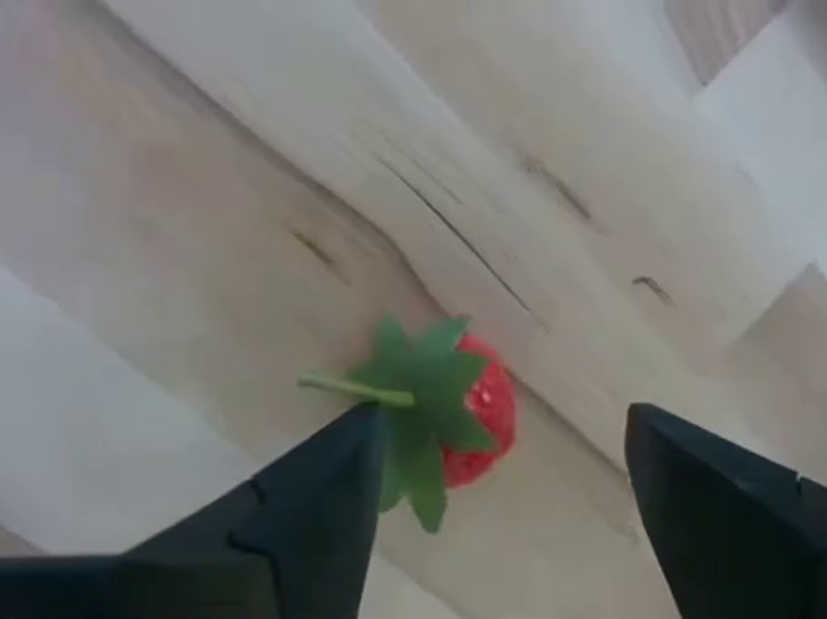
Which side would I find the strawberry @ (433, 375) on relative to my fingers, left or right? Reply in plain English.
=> It's left for the strawberry @ (433, 375).
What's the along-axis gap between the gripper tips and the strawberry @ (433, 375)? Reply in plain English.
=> Close to 2.5 centimetres.
